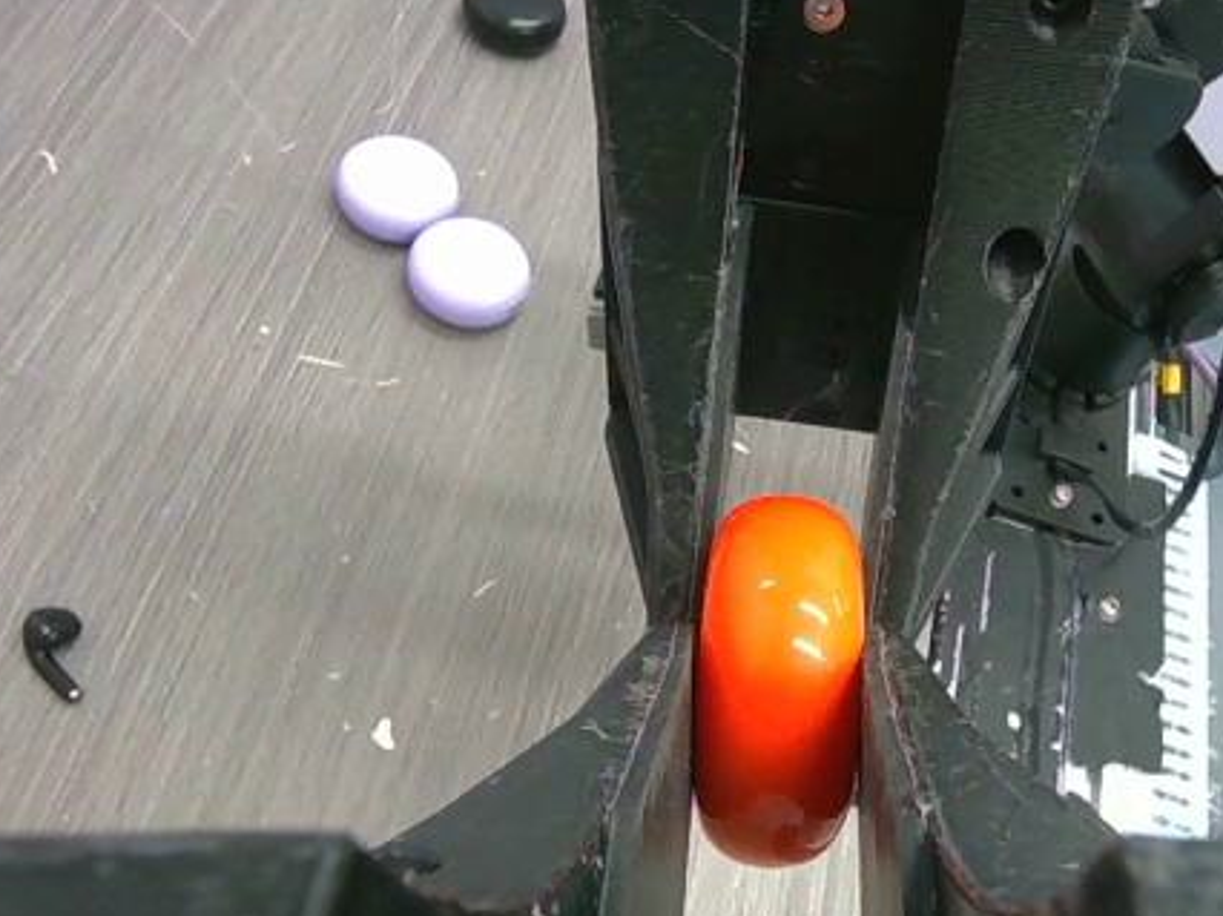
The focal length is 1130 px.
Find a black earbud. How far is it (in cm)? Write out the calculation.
Location: (50, 627)
Edges: (53, 610), (53, 690)
Size in the image = 690 - 610 = 80 px
Actual size ≈ 2.6 cm
Depth = focal length · actual size / size in the image = 1130 · 2.6 / 80 = 36.7 cm
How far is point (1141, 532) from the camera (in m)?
0.510
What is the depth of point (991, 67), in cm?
14.5
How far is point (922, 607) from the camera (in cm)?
16.5
